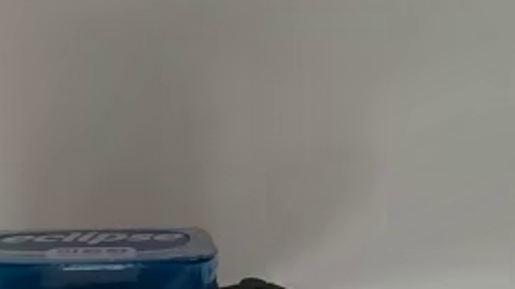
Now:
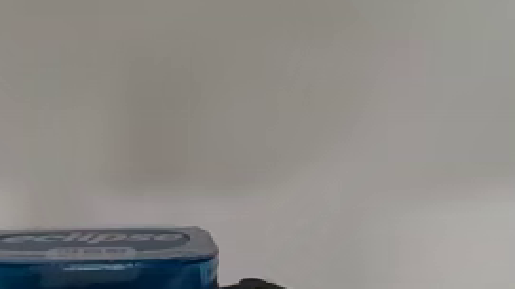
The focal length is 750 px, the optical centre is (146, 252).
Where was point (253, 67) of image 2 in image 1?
[490, 56]
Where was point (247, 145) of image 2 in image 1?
[473, 145]
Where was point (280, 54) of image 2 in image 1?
out of view
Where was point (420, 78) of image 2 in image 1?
out of view
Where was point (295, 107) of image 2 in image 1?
out of view
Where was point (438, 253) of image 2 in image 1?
out of view
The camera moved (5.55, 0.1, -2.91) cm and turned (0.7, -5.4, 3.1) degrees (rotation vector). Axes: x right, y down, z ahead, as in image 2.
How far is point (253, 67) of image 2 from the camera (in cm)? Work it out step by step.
Match in image 1: (490, 56)
Lens distortion: small
With the camera's turn undone = (490, 56) rotated by (-0.7, 5.4, -3.1) degrees = (567, 35)
Disparity in x = 567 - 253 = 314 px
Pixels from centre = 567 - 146 = 421 px
Depth = (focal length * move right - pixels from centre * move ahead) / disparity = (750 * 5.55 - 421 * (-2.91)) / 314 = (4162.5 - (-1225.11)) / 314 = 5387.61 / 314 = 17.2 cm
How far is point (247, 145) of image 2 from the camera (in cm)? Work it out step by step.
Match in image 1: (473, 145)
Lens distortion: small
With the camera's turn undone = (473, 145) rotated by (-0.7, 5.4, -3.1) degrees = (554, 129)
Disparity in x = 554 - 247 = 307 px
Pixels from centre = 554 - 146 = 408 px
Depth = (focal length * move right - pixels from centre * move ahead) / disparity = (750 * 5.55 - 408 * (-2.91)) / 307 = (4162.5 - (-1187.28)) / 307 = 5349.78 / 307 = 17.4 cm
